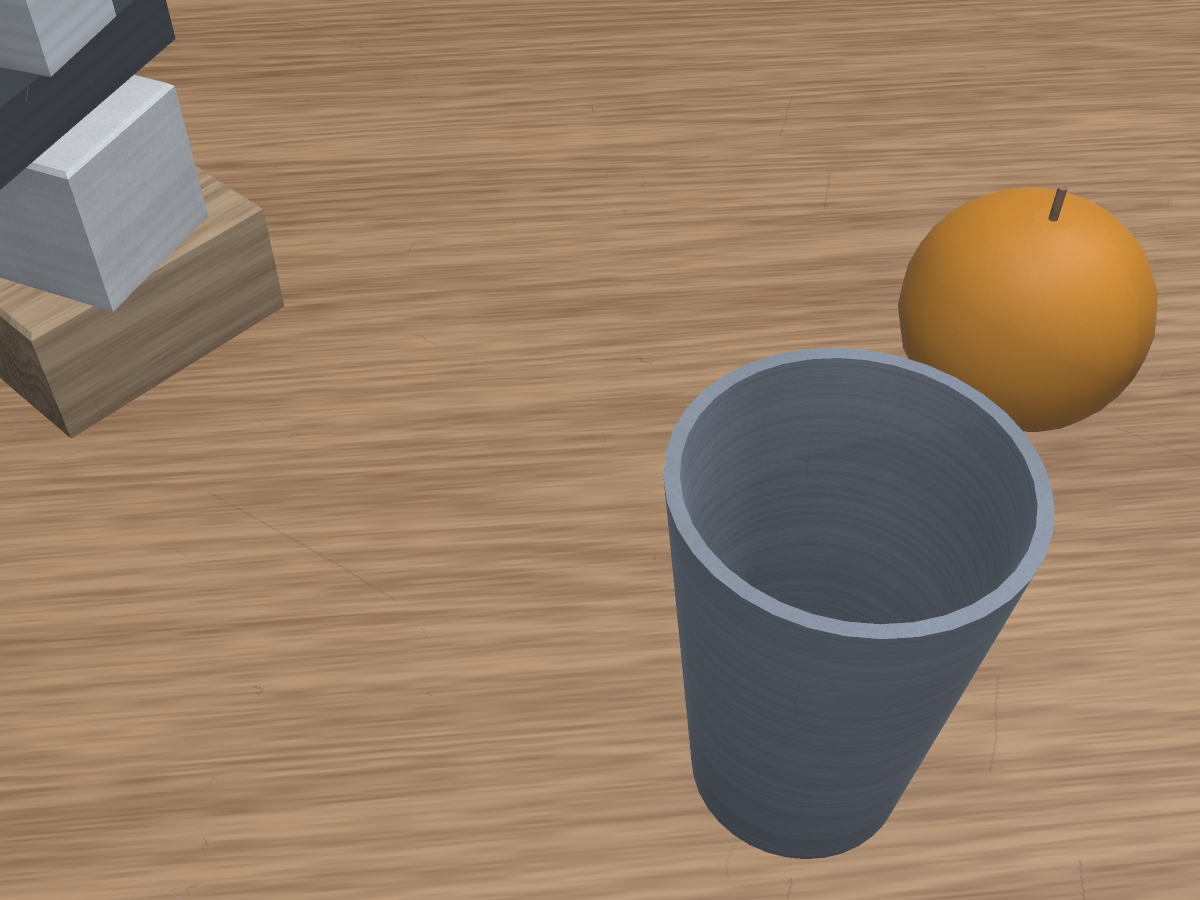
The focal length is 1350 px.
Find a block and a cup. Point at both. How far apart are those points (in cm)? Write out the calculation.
Block: at (104, 200), depth: about 35.0 cm
Cup: at (848, 539), depth: about 30.1 cm
Offset across the image: about 20.2 cm
Depth offset = 35.0 - 30.1 = 4.9 cm
Straight-line distance = sqrt(offset across the image^2 + depth offset^2) = sqrt(20.2^2 + 4.9^2) = 20.8 cm
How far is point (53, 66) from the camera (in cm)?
33.0
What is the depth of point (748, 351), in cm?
41.9
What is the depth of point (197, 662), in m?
0.340
